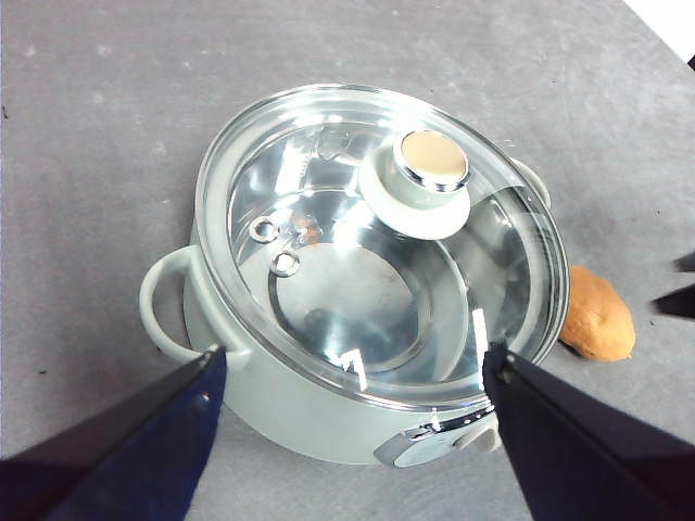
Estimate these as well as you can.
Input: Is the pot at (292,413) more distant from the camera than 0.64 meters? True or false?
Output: False
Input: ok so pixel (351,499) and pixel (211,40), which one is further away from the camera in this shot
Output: Pixel (211,40)
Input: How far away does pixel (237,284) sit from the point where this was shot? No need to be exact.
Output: 0.26 meters
